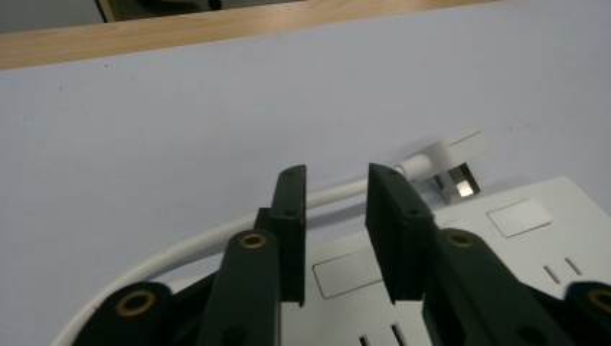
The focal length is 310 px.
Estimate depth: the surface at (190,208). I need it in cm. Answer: 16.4 cm
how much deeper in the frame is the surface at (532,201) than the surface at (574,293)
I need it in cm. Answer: 9.6 cm
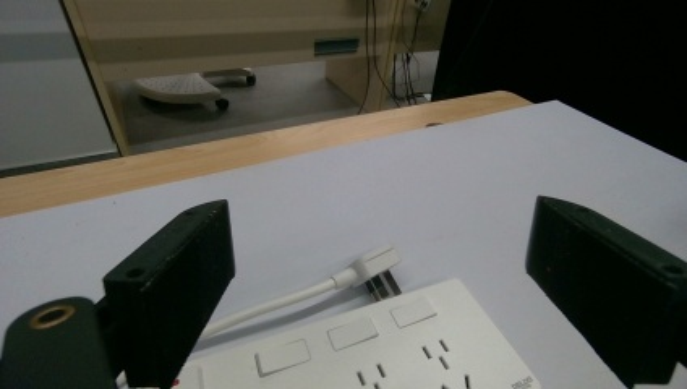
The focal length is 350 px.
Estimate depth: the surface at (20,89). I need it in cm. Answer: 106.3 cm
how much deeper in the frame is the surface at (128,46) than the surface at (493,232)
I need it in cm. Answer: 81.7 cm
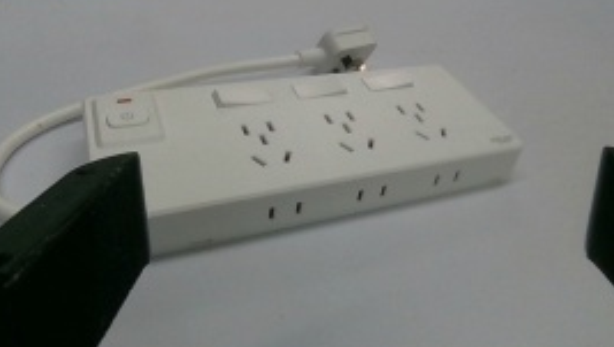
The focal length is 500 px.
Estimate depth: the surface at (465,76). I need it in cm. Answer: 36.1 cm
